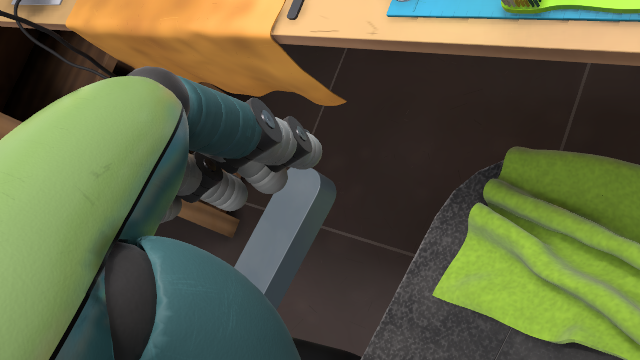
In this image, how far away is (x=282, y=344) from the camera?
11.2 cm

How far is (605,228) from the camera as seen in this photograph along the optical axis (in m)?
0.580

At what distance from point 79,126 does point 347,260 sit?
1244mm

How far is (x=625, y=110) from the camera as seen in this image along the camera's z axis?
1110mm

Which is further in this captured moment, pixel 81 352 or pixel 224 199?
pixel 224 199

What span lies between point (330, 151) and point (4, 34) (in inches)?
31.22

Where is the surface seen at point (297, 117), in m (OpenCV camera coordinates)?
(-0.058, -0.160, 1.572)

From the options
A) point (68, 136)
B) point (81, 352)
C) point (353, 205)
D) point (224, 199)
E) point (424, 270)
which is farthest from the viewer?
point (353, 205)

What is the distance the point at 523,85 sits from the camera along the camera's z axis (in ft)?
4.077

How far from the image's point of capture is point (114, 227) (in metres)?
0.098

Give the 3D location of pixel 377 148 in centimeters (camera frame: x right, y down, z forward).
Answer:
(13.1, -7.2, 139.5)

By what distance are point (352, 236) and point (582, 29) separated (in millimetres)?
989

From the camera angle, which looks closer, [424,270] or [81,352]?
[81,352]

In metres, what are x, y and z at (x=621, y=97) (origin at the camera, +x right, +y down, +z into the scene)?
(0.552, -0.151, 1.122)

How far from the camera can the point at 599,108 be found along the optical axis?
1.138m

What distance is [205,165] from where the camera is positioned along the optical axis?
217mm

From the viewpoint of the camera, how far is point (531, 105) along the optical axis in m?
1.217

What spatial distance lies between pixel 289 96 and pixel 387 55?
29.2cm

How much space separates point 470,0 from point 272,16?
0.196 m

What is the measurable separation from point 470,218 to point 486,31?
0.273 meters

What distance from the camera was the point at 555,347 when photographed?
0.597 metres

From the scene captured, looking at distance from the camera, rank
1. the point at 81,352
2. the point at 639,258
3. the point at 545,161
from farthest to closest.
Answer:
the point at 545,161, the point at 639,258, the point at 81,352

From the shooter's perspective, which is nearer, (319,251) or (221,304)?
(221,304)
